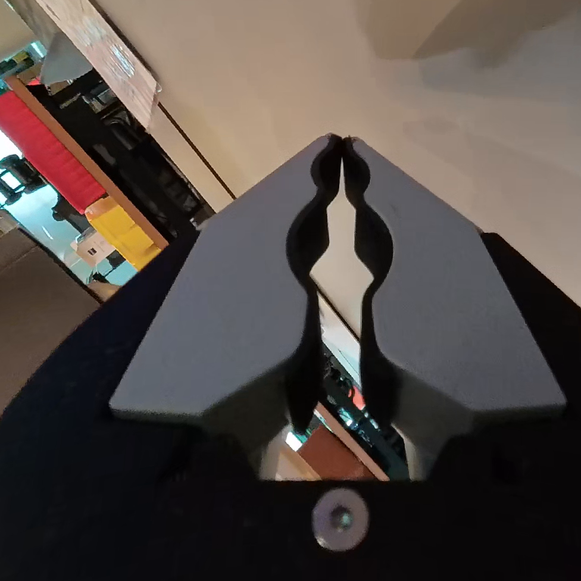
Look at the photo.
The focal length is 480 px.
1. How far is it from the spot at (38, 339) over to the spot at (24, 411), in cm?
38.1
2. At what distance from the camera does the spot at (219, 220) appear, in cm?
10.1
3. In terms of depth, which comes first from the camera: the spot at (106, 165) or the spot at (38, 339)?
spot at (38, 339)
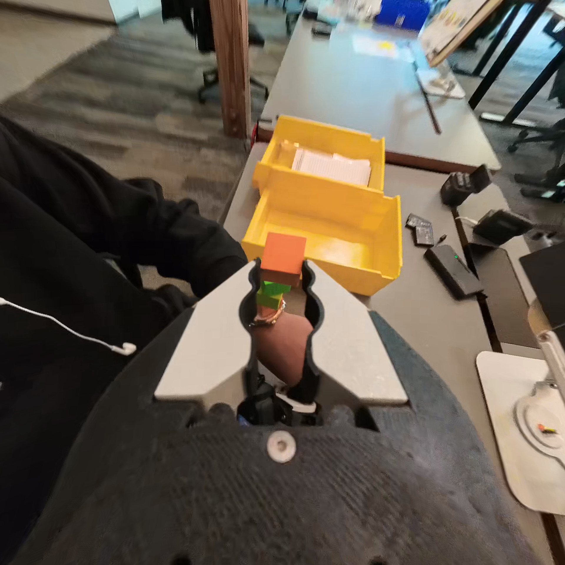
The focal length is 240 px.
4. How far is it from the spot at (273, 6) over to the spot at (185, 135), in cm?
395.7
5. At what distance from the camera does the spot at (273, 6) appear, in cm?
389.0
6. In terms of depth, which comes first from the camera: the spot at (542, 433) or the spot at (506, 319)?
spot at (542, 433)
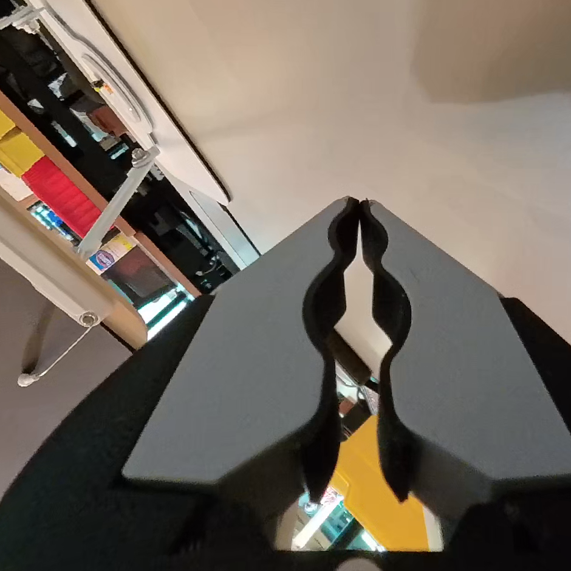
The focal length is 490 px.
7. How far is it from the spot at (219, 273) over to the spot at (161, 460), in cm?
198.4
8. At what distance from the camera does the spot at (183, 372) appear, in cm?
8.5
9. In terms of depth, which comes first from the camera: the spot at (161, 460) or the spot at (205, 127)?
spot at (161, 460)
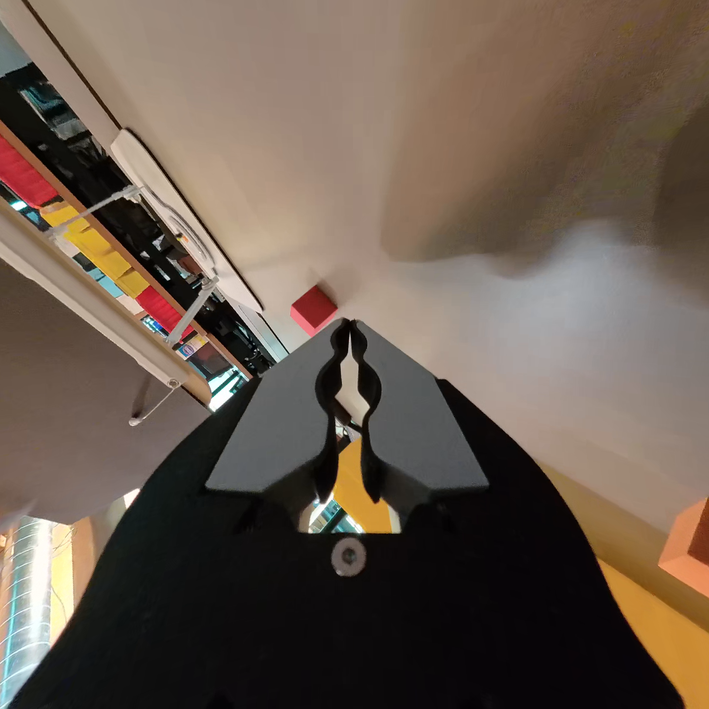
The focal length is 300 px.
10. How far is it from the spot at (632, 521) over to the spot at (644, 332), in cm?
13.1
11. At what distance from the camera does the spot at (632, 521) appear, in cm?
15.4
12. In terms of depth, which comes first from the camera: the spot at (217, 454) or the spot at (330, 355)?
spot at (217, 454)
